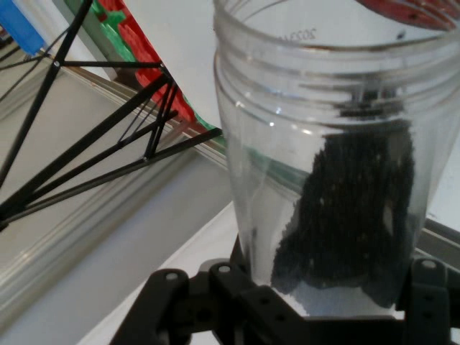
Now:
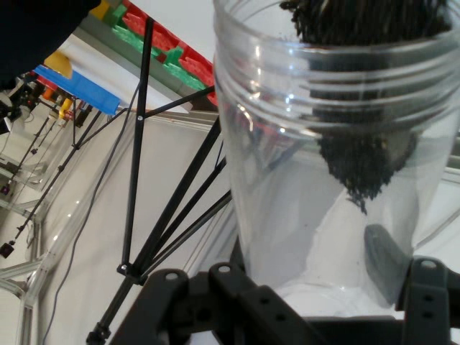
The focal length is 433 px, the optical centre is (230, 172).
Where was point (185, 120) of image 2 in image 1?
[104, 87]
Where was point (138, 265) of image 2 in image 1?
[1, 211]
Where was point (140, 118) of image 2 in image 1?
[57, 63]
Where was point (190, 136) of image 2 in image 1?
[102, 103]
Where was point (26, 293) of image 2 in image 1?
out of view
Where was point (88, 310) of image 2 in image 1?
out of view
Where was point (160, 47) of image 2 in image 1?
[103, 5]
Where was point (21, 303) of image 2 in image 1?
out of view
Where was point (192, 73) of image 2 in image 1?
[126, 43]
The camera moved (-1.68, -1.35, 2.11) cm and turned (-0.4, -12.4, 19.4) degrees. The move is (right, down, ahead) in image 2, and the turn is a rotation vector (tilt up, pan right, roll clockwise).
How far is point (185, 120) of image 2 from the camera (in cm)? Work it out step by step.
Match in image 1: (104, 87)
Lens distortion: small
Corrected for the turn = (104, 87) rotated by (0.4, 12.4, -19.4) degrees = (179, 117)
Parallax in x = 179 - 185 = -6 px, too small to triangulate
Estimated depth ≈ 169.4 cm
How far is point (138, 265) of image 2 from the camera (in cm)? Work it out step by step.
Match in image 1: (1, 211)
Lens distortion: small
Corrected for the turn = (1, 211) rotated by (0.4, 12.4, -19.4) degrees = (131, 258)
Parallax in x = 131 - 138 = -7 px, too small to triangulate
Estimated depth ≈ 85.9 cm
